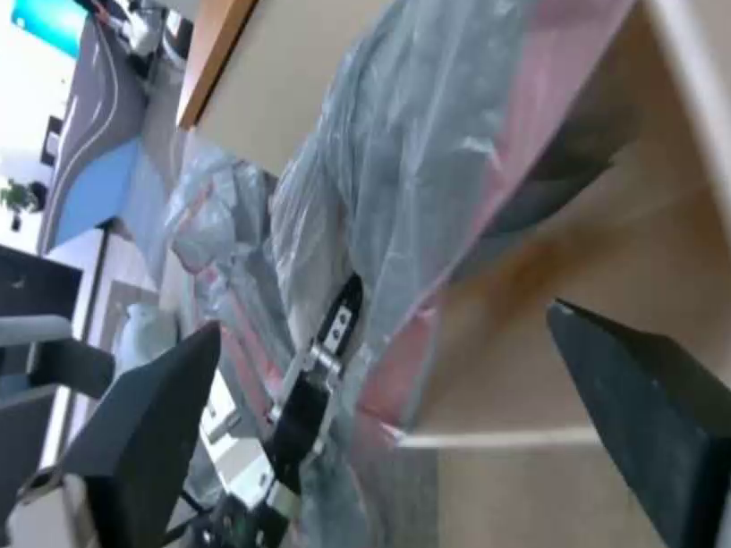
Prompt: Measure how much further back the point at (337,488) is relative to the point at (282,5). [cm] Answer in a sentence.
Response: The point at (337,488) is farther by 37.0 cm.

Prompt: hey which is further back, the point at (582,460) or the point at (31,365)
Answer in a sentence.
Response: It would be the point at (31,365).

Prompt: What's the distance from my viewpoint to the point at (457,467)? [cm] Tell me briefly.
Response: Roughly 61.8 cm.

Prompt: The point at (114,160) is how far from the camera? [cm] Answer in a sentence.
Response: The camera is 439.5 cm from the point at (114,160).

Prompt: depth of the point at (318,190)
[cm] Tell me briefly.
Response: 24.6 cm or so.

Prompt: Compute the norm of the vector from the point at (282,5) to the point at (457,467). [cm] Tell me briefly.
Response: Looks like 49.3 cm.

